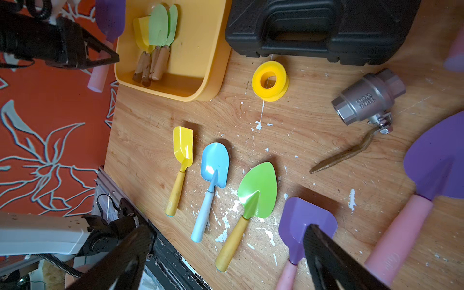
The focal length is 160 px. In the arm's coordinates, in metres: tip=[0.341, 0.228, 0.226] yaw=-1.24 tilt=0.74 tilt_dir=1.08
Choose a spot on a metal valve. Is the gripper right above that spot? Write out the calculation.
Metal valve: pixel (366, 98)
Spot straight below the gripper: (294, 180)
Gap right in the image ≈ 0.089 m
Gap up in the image ≈ 0.105 m
Image right, in the arm's axes = (cos(yaw), sin(yaw)) = (cos(-1.24), sin(-1.24)) = (0.325, -0.946)
Image up, in the arm's axes = (-sin(yaw), cos(yaw)) = (0.946, 0.325)
Move = gap right × image right + gap up × image up = 0.089 × (0.325, -0.946) + 0.105 × (0.946, 0.325) = (0.128, -0.050) m
Target = tip + move = (0.341, 0.228) + (0.128, -0.050) = (0.469, 0.178) m
Distance to move = √(0.128² + (-0.050)²) = 0.137 m
Lined up (within 0.02 m)? 0.137 ≥ 0.02, so no
